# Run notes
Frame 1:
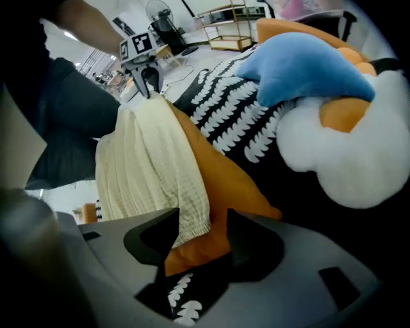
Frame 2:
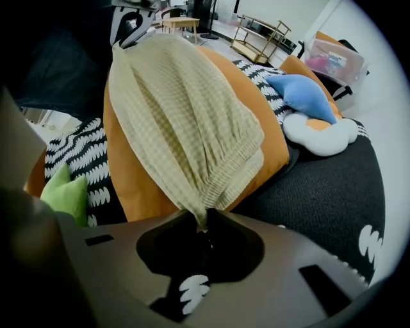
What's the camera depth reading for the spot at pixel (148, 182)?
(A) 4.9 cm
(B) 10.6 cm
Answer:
(B)
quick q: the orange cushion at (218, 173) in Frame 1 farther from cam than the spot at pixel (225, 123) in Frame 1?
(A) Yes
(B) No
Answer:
(B)
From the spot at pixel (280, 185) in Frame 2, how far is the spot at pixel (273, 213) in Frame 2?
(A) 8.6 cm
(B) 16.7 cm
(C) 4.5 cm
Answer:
(A)
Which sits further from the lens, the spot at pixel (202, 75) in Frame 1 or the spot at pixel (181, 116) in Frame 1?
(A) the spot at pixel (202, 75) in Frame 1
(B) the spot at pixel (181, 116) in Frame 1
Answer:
(A)
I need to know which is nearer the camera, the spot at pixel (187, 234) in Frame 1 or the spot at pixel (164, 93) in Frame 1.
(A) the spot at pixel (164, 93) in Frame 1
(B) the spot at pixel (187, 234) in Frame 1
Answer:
(B)
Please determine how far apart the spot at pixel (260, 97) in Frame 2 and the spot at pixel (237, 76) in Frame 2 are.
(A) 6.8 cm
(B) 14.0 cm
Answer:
(A)
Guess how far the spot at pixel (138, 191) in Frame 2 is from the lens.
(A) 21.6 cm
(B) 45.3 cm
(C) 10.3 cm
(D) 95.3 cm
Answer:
(C)
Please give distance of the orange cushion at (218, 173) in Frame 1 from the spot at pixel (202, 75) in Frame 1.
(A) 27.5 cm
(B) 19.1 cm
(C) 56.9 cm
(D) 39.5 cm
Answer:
(D)
